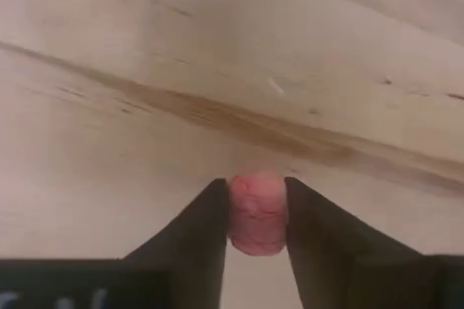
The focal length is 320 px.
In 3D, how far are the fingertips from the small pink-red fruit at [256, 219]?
16 millimeters
